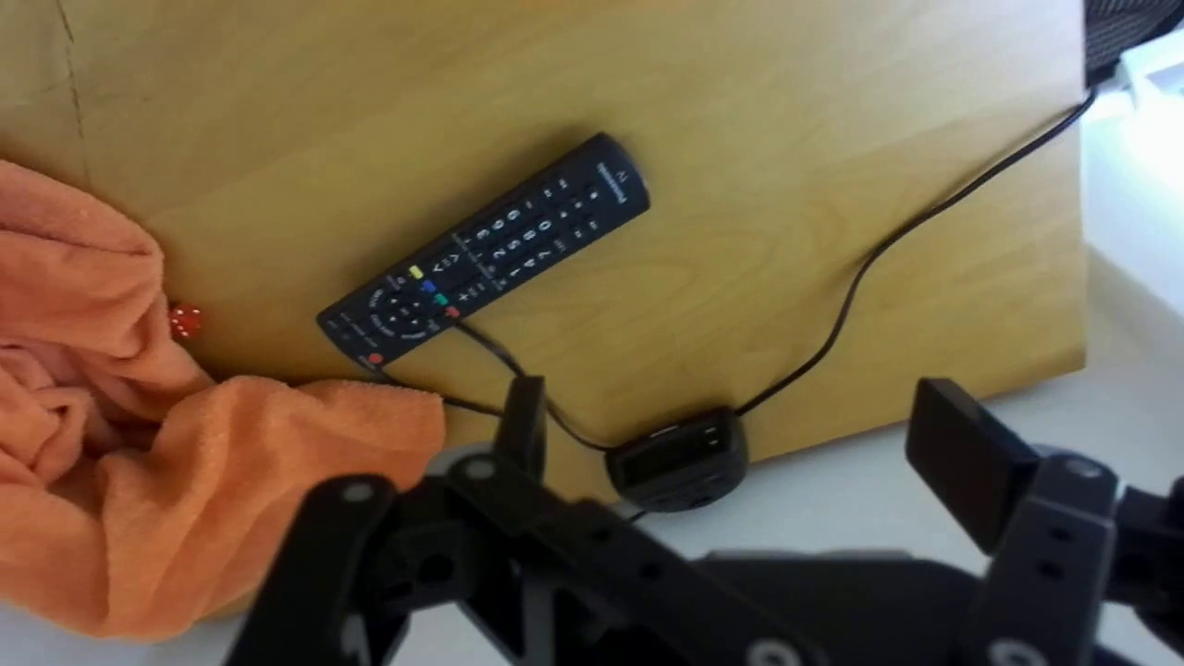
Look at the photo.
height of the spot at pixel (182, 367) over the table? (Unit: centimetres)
2.1

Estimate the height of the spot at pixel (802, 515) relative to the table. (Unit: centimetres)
4.5

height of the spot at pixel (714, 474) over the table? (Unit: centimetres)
4.5

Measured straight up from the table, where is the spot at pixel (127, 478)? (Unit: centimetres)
7.9

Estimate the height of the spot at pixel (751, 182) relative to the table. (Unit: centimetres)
0.0

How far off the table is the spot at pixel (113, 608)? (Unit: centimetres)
13.5

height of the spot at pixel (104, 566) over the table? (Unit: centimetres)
11.8

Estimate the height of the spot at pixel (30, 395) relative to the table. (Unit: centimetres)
6.7

